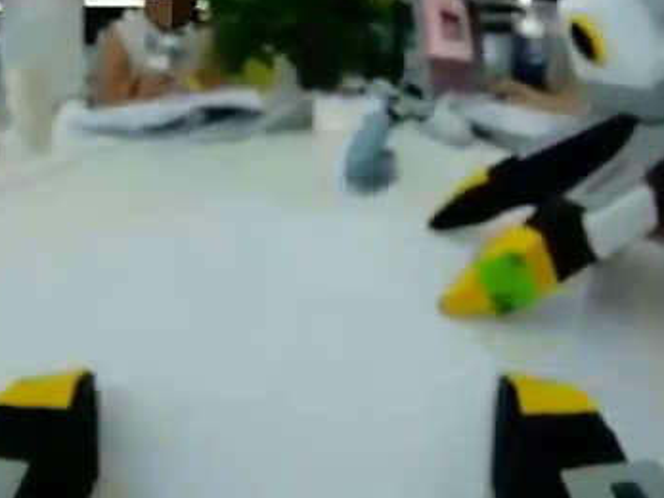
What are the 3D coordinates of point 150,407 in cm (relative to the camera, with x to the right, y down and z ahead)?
(-5.6, 5.2, 11.5)

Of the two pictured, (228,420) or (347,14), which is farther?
(347,14)

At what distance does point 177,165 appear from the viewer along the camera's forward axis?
1.288 feet

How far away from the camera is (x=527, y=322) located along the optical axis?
15.8cm

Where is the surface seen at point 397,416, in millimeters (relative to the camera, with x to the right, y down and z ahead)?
(20, 52, 118)

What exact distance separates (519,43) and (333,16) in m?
5.813

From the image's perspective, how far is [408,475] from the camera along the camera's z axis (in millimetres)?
97

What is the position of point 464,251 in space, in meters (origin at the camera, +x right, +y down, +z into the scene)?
(0.073, 0.003, 0.221)

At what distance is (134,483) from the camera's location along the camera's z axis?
0.088 metres

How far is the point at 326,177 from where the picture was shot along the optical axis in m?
0.350

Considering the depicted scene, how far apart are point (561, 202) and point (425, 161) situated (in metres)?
0.271

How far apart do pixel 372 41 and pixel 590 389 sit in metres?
0.572

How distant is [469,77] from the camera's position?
73.1cm

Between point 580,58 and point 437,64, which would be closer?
point 580,58

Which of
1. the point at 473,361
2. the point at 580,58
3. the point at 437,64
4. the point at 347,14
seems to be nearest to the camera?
the point at 473,361

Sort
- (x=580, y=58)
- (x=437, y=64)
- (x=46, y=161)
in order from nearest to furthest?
(x=580, y=58), (x=46, y=161), (x=437, y=64)

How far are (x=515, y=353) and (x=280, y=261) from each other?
123mm

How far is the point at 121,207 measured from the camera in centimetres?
27.5

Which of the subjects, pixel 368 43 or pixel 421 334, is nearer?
pixel 421 334

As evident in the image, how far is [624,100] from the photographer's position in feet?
0.495

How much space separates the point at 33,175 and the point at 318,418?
423 millimetres

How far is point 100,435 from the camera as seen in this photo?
10.0 cm

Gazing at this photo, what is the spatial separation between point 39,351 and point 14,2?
5.516m
